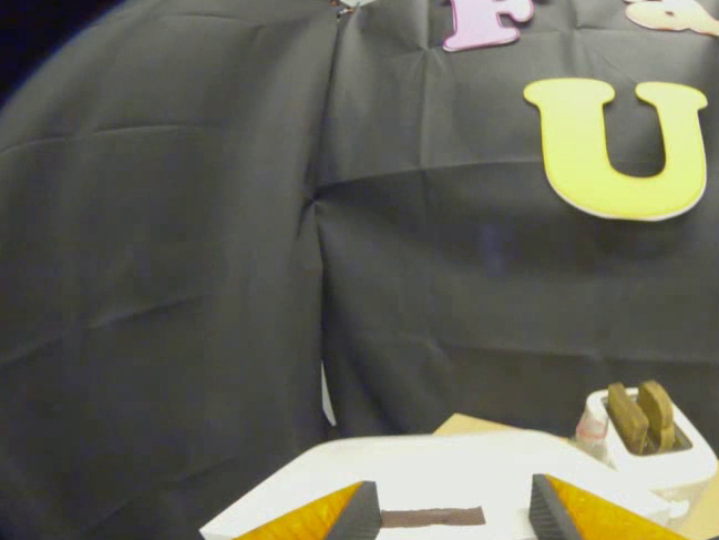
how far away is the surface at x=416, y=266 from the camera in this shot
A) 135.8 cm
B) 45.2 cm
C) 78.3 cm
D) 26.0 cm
C
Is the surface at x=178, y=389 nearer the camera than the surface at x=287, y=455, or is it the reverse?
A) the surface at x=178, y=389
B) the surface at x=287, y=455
A
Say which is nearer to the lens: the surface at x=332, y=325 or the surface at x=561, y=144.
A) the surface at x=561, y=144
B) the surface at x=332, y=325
A
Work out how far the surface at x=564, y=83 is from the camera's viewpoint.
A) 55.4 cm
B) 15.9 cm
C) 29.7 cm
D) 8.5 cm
A
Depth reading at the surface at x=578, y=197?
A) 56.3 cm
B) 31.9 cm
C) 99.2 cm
A
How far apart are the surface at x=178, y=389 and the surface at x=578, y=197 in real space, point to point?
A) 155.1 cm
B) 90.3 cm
B
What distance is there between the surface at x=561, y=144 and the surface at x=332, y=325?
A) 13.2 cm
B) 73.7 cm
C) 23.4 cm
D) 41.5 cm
B
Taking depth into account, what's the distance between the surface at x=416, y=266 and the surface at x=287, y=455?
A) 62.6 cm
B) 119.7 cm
A
